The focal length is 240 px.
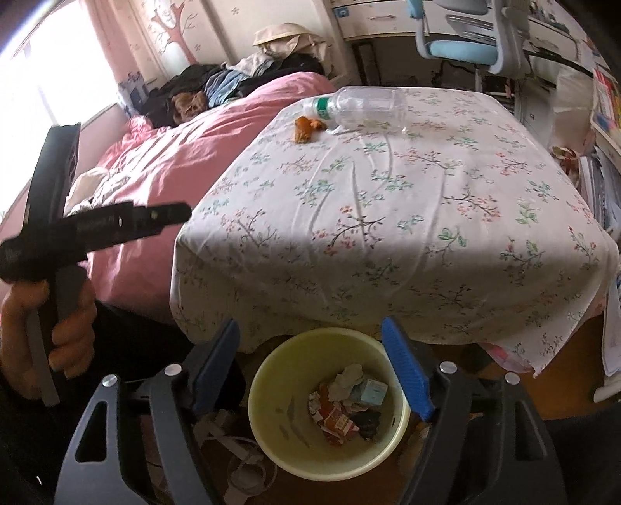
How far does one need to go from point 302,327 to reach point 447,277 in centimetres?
26.0

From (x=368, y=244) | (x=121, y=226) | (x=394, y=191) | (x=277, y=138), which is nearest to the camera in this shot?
(x=121, y=226)

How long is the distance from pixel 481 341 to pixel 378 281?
20.9 cm

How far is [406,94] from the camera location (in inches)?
15.59

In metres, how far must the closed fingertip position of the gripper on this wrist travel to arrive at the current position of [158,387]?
0.087

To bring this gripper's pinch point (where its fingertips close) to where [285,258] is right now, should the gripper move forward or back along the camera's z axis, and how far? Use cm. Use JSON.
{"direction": "forward", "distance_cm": 9.6}

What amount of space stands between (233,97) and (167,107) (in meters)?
0.547

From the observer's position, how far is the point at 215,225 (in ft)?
0.822

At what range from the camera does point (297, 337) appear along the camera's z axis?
1.091 ft

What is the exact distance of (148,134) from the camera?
91.5cm

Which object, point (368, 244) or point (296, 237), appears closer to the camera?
point (368, 244)

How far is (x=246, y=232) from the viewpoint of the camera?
0.757ft

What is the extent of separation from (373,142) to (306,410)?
0.506 m

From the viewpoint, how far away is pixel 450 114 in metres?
0.301

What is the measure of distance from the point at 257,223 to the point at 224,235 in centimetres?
4.2

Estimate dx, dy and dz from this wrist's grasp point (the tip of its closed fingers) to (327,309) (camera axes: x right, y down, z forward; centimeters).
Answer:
(2.0, 2.2, 15.9)

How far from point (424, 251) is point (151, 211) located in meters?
0.205

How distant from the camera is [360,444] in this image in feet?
1.214

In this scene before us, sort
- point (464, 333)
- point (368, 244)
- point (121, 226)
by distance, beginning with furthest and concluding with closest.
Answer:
point (464, 333) > point (368, 244) > point (121, 226)

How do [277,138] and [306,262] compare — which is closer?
[306,262]

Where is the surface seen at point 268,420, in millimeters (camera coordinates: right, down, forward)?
(-63, 238, 295)

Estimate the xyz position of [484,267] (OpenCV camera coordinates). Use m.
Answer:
(0.135, 0.005, 0.151)

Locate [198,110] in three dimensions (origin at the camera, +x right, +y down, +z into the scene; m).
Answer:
(-0.556, -0.748, 0.920)

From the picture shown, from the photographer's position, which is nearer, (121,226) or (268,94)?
(121,226)

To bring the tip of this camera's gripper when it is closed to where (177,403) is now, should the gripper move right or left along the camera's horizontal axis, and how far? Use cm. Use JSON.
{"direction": "left", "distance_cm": 4.3}

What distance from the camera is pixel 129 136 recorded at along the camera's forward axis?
3.087ft

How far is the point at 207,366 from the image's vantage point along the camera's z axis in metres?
0.077
